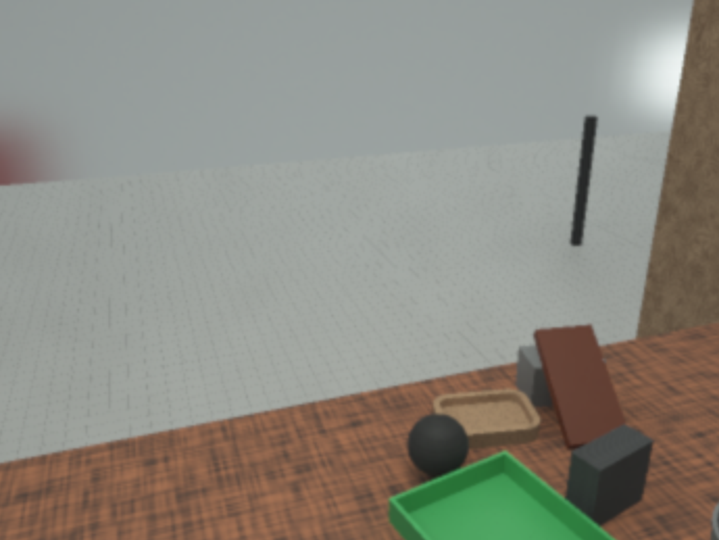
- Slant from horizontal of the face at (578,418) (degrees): 33°
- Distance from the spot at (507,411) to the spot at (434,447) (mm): 141 millimeters
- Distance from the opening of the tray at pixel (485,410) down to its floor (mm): 11 millimeters
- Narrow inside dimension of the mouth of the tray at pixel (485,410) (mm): 59 millimeters
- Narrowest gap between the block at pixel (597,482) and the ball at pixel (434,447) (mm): 91 millimeters
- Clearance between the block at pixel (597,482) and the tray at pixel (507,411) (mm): 86 millimeters
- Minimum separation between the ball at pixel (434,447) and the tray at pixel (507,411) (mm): 9 millimeters
